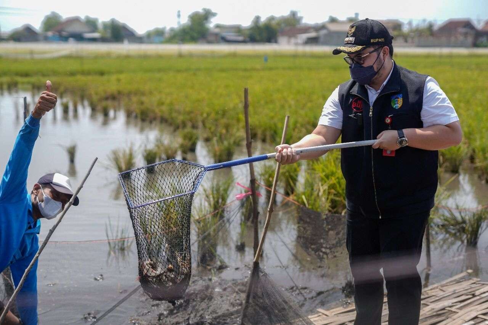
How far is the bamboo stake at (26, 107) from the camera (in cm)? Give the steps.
Edge pixels: (25, 96), (25, 120)
Real span ≈ 13.6 cm
Span in pixels = 120 − 96 = 24 px
Focal length ≈ 540 px
Distance from the camera = focal length × real span ÷ span in pixels = 540 × 13.6 ÷ 24 = 306.0 cm
